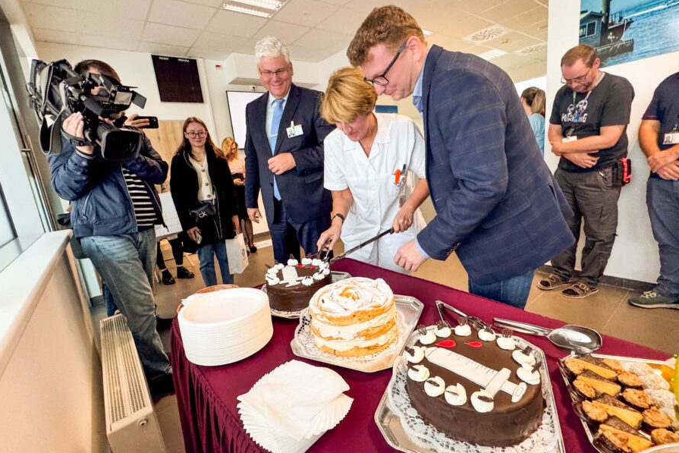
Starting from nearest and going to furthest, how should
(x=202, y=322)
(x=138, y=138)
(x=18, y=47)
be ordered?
(x=202, y=322), (x=138, y=138), (x=18, y=47)

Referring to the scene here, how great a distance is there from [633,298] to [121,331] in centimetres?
372

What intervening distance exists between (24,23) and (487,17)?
19.3ft

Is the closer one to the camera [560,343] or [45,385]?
[560,343]

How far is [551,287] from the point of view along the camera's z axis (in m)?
2.96

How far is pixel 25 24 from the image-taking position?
3.41 m

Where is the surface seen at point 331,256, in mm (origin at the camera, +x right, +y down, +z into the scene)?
(-43, 163, 1724)

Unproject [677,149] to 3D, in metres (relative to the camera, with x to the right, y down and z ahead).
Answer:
(2.29, -0.52, 2.16)

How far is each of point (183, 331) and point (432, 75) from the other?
3.41ft

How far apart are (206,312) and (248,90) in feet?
20.0

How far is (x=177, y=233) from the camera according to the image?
177 inches

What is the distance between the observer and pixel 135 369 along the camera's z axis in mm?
1570

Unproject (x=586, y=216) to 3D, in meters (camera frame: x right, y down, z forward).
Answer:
(2.12, -0.08, 2.74)

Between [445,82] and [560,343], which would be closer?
[560,343]

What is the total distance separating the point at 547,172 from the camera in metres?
1.17

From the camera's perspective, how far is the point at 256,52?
187cm

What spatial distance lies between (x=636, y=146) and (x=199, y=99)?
19.5 ft

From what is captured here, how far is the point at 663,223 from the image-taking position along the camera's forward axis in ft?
7.87

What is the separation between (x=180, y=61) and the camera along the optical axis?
5.41m

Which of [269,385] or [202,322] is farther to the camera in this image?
[202,322]

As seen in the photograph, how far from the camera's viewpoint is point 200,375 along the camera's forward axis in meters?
0.83

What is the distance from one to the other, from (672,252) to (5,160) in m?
4.23

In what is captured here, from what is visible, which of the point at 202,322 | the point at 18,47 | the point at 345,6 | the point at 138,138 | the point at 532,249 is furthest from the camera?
the point at 345,6
